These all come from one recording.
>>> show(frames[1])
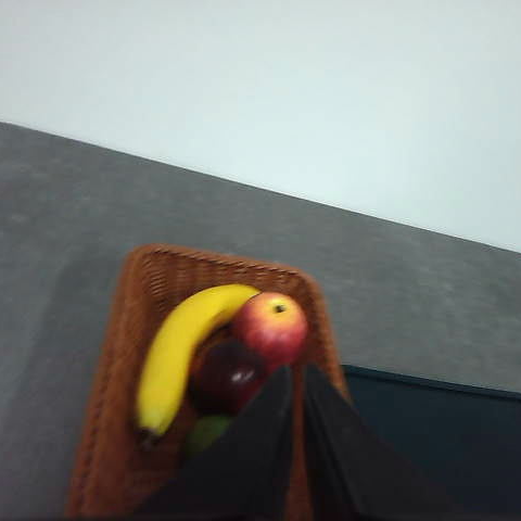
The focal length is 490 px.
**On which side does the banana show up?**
Left.

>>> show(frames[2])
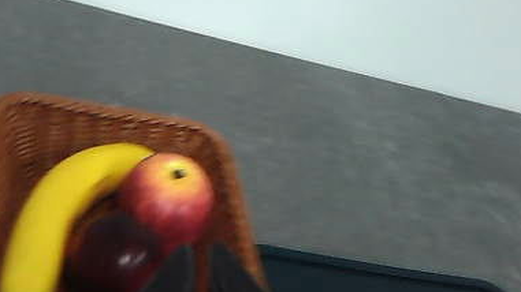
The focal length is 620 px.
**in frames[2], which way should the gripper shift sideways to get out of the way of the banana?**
Right.

